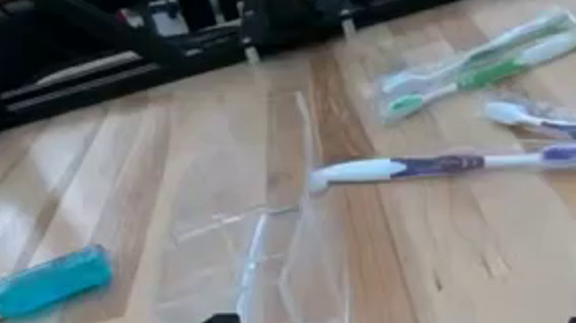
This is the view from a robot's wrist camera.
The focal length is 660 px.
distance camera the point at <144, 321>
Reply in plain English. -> The depth is 37.7 centimetres.
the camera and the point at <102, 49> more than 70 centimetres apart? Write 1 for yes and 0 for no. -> 1
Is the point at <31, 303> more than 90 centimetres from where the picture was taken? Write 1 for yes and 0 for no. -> 0
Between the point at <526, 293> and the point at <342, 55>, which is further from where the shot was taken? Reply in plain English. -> The point at <342, 55> is the more distant one.
